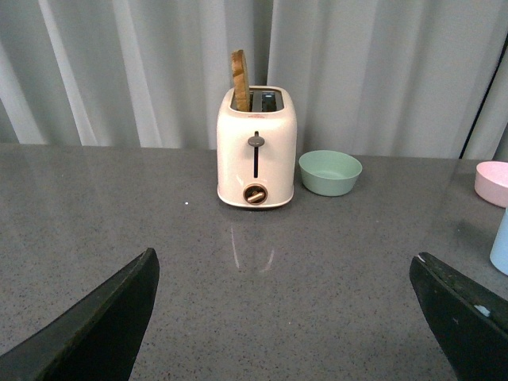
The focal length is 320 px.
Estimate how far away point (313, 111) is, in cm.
71.4
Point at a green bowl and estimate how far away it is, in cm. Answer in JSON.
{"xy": [332, 171], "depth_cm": 66.2}
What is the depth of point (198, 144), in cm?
78.8
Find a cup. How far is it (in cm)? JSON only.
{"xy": [500, 249], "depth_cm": 42.7}
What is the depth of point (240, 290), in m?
0.397
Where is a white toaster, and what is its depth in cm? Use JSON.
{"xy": [256, 140], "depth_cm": 44.7}
